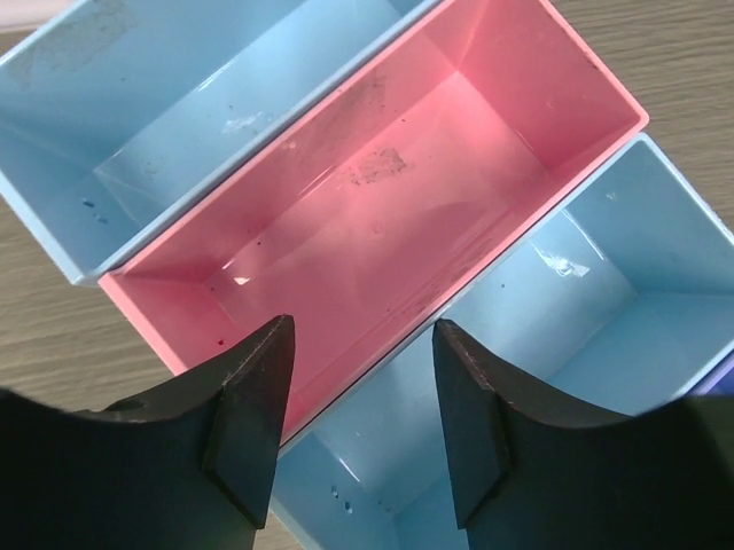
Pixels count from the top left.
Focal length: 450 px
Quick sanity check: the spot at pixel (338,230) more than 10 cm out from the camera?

yes

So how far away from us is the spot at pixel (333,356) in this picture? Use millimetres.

204 mm

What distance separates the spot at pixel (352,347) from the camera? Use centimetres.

20.0 cm

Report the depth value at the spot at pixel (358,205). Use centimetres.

20.8 cm

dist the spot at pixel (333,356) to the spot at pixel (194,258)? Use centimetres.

7.4 cm

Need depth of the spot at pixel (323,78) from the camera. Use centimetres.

21.1 cm

